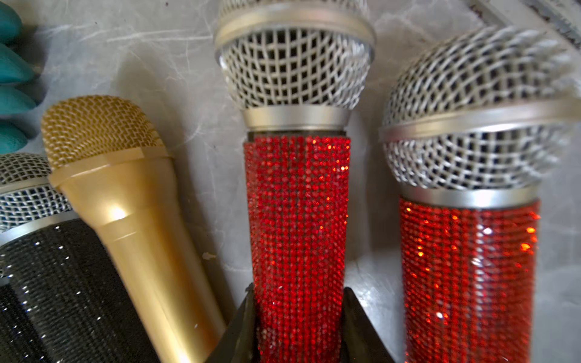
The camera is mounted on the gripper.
offset to the red microphone seen at (298,204), gripper frame ... Right: 0.1 centimetres, up: 5.3 centimetres, back: 0.7 centimetres.
lateral correction for the gold microphone seen at (132,204) ... Left: 7.7 centimetres.
remaining stroke from the jaw tips to the gold microphone seen at (132,204) ... 1.7 centimetres.
the gold microphone seen at (132,204) height off gripper centerline, wrist view ... Up: 3.7 centimetres.
